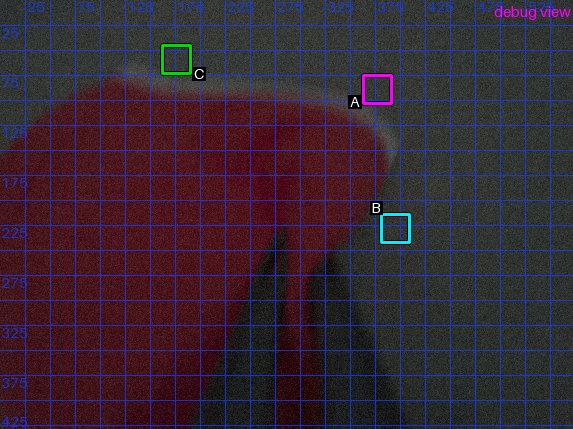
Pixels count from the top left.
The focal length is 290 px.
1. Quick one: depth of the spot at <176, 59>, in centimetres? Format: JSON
{"result_cm": 19.0}
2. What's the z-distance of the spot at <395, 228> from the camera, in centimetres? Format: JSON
{"result_cm": 13.4}
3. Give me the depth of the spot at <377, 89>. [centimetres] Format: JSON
{"result_cm": 16.2}
